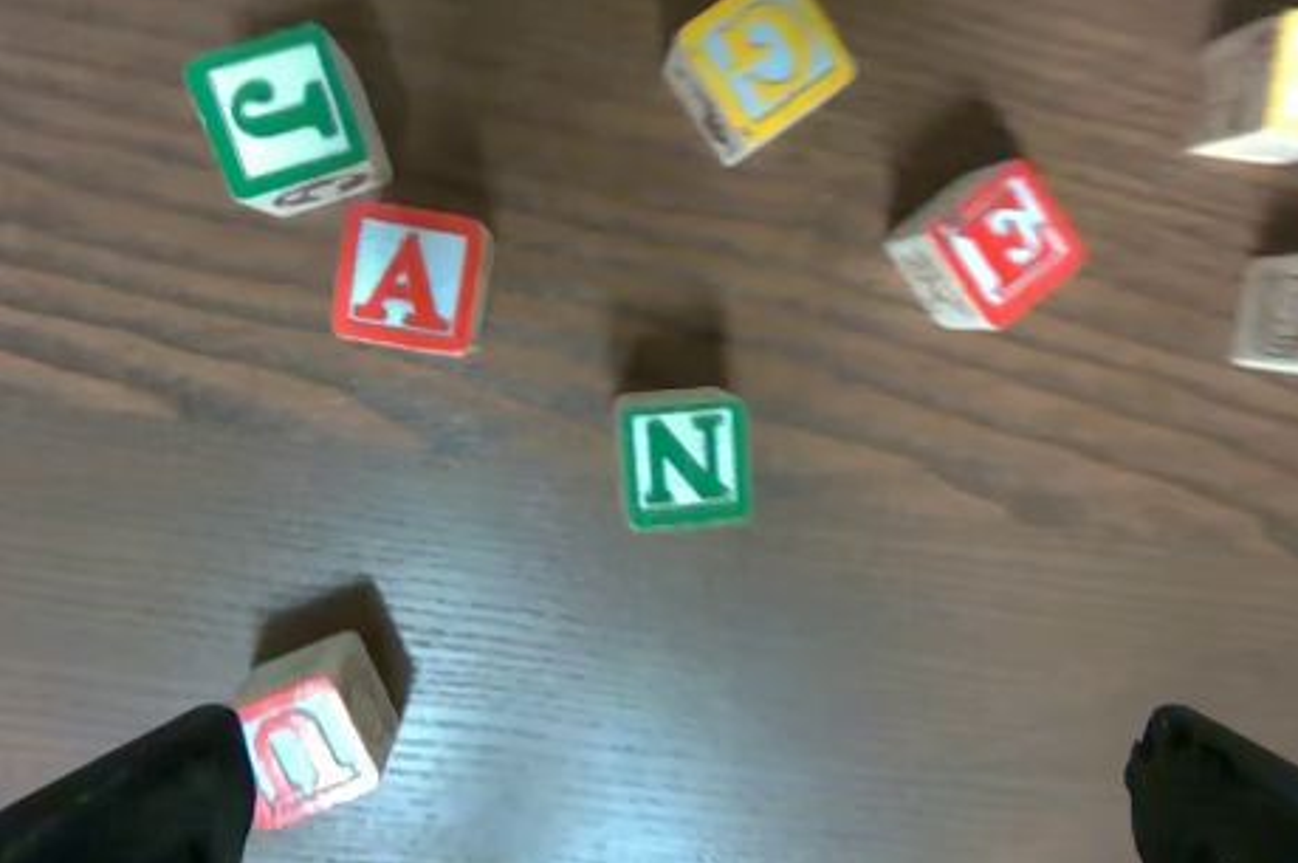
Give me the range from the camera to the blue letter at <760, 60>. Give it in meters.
0.202 m
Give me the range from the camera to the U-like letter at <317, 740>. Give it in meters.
0.209 m
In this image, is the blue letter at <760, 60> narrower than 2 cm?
Nope
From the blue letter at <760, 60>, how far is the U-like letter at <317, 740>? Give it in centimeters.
18.3 cm
